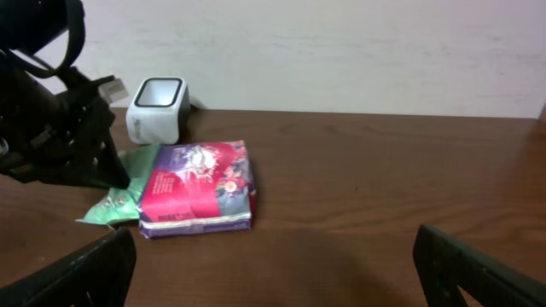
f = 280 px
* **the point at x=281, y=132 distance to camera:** 52 centimeters
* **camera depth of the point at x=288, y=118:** 58 centimeters
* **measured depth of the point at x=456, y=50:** 54 centimeters
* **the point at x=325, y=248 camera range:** 30 centimeters
